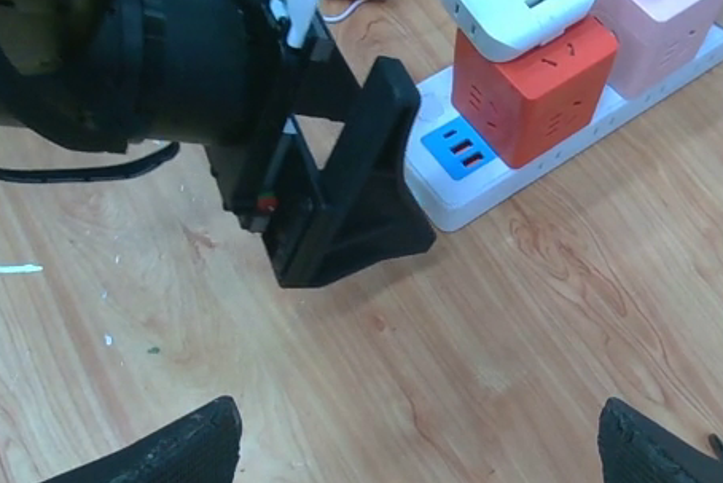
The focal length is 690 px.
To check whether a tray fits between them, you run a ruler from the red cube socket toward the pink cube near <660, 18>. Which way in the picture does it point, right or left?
right
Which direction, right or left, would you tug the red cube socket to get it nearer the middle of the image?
left
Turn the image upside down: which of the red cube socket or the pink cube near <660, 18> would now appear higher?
the red cube socket
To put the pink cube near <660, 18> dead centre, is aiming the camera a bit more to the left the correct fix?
no
